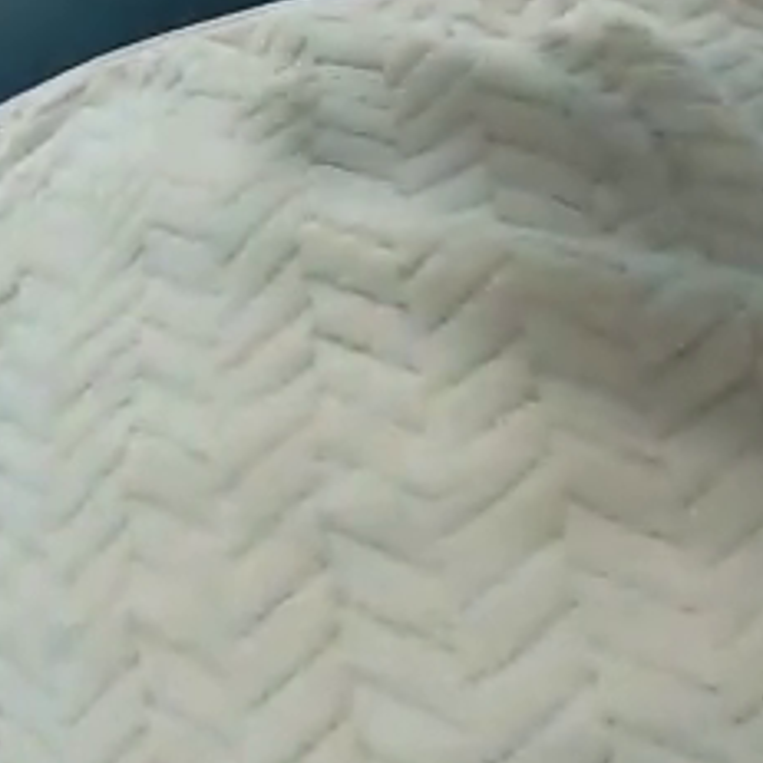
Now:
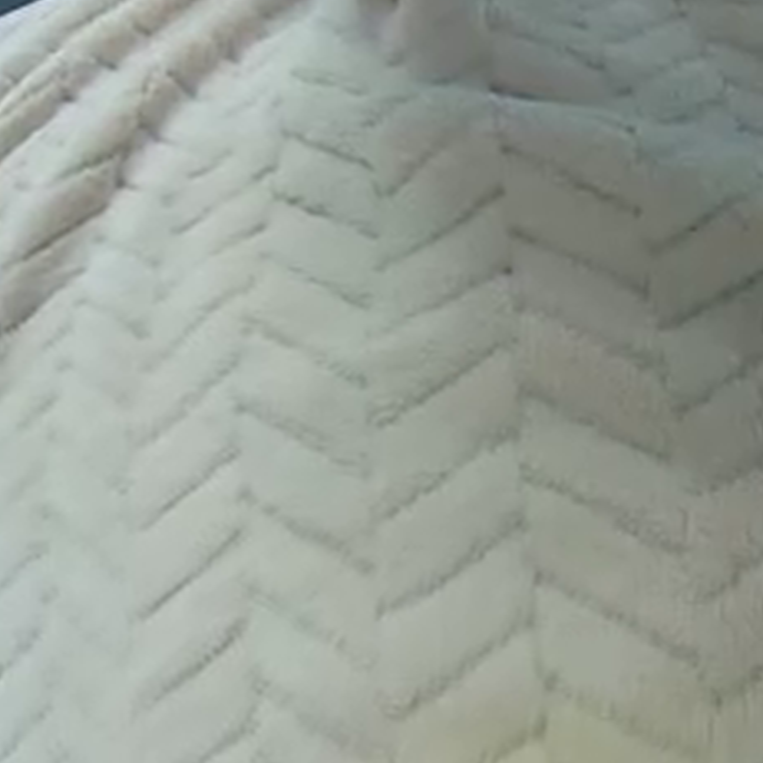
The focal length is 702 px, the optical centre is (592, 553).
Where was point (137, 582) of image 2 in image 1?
[230, 681]
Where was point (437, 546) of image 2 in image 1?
[496, 630]
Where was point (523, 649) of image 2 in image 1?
[574, 703]
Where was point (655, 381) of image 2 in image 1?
[653, 482]
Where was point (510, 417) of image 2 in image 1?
[542, 521]
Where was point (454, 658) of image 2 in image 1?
[519, 717]
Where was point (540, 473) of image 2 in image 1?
[571, 565]
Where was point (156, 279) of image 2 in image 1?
[208, 408]
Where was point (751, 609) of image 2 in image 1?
[744, 653]
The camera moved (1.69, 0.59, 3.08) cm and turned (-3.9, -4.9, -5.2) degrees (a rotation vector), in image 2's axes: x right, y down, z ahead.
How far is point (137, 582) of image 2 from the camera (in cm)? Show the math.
Match in image 1: (230, 681)
Lens distortion: too large to triangulate
Depth ≈ 10.9 cm
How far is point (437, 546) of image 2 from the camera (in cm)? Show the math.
Match in image 1: (496, 630)
Lens distortion: small
With the camera's turn undone = (496, 630) rotated by (3.9, 4.9, 5.2) degrees = (553, 575)
Parallax in x = 553 - 437 = 116 px
Pixels from centre = 553 - 592 = -39 px
Depth = (focal length · move right - pixels from centre · move ahead) / parallax = (702 · 1.69 - (-39) · 3.08) / 116 = (1186.38 - (-120.12)) / 116 = 1306.5 / 116 = 11.3 cm
